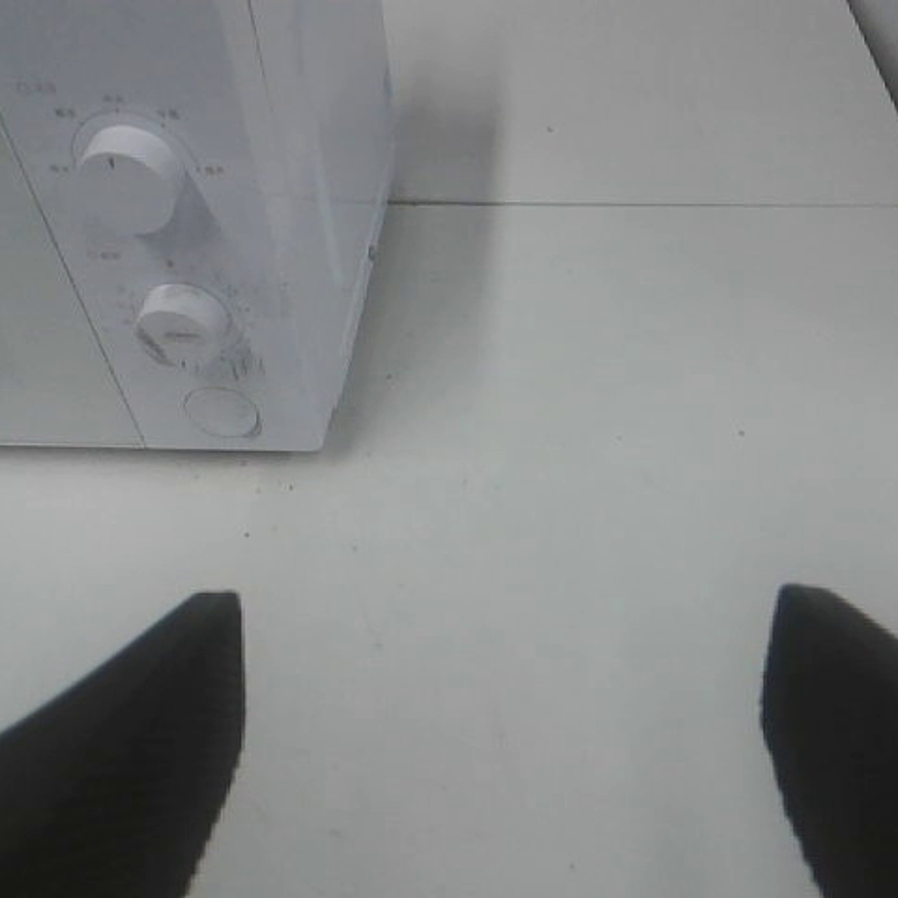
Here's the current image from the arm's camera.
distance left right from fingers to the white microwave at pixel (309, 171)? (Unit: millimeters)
84 millimeters to the left.
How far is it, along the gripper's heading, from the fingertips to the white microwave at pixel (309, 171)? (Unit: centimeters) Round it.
Around 35 centimeters.
